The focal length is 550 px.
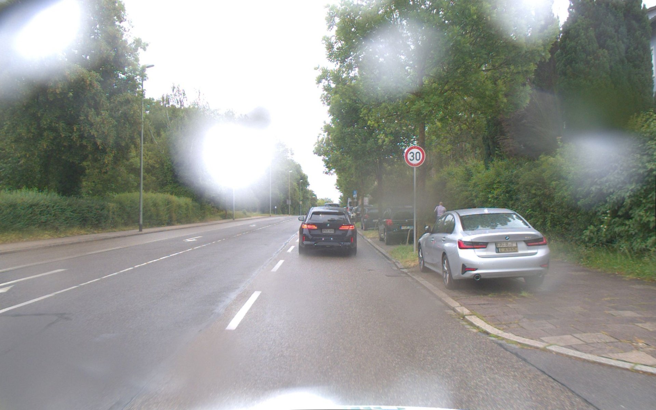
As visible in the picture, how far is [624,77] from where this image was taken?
18256 millimetres

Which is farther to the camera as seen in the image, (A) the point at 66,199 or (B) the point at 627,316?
(A) the point at 66,199

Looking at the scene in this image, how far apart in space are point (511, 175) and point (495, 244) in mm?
12239

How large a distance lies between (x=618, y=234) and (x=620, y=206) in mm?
804

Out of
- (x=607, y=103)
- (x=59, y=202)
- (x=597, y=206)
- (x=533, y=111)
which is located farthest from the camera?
(x=59, y=202)

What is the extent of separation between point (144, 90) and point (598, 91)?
25.3m

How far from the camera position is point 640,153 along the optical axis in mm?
11894

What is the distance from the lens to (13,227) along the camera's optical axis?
952 inches

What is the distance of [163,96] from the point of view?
57186 mm

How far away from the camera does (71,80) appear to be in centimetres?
2698

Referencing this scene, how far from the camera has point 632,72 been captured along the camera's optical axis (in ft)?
60.1

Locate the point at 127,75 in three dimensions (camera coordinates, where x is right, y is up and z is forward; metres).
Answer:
(-12.91, 7.52, 34.56)

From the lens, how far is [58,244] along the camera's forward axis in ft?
74.5

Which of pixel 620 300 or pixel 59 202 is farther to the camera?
pixel 59 202

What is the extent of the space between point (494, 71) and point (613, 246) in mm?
6509

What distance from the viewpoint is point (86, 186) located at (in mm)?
36425

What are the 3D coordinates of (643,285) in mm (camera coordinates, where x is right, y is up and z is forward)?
(5494, -1405, 9760)

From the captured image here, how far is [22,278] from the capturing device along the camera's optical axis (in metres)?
11.7

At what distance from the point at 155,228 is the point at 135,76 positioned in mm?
11441

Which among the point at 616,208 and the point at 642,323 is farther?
the point at 616,208

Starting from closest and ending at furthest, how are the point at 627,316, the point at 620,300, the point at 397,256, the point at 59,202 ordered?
the point at 627,316
the point at 620,300
the point at 397,256
the point at 59,202

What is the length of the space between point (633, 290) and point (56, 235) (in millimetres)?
25790

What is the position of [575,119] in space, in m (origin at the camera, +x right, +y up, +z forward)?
(8.25, 2.68, 18.79)
